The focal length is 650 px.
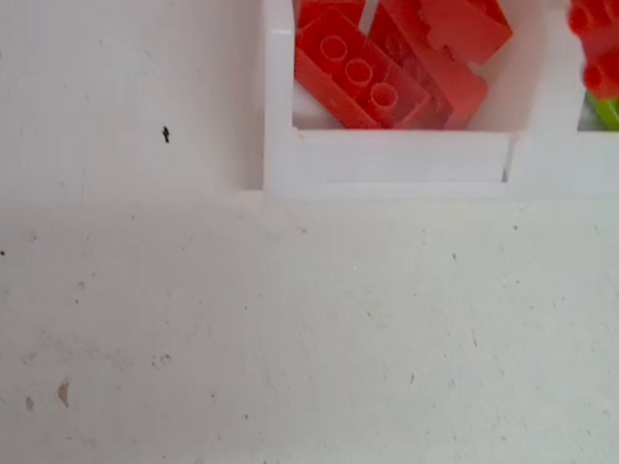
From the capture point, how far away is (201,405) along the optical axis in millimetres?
260

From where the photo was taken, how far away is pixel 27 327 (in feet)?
0.857

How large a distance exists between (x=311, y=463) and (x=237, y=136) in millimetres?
141

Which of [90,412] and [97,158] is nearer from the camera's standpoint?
[90,412]

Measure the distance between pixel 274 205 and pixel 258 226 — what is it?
0.012 meters

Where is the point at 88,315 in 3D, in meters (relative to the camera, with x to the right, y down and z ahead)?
(-0.089, 0.032, 0.266)

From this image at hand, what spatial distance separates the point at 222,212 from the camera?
0.291 meters

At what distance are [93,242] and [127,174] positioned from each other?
0.108 ft

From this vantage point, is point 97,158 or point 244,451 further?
point 97,158

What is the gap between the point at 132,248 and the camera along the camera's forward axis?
279 millimetres

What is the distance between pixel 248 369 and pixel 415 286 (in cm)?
8.3

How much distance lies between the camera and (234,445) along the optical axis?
25.6cm

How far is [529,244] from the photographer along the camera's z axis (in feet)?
1.010

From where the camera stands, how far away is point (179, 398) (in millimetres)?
260

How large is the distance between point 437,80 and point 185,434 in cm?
17.9

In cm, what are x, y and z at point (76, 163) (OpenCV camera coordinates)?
(-10.2, -2.8, 28.9)

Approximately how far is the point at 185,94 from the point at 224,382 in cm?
12.9

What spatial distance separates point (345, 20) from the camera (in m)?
0.306

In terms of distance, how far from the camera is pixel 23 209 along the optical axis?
27.8 cm

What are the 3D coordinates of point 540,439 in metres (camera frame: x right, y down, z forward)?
(0.100, 0.084, 0.274)
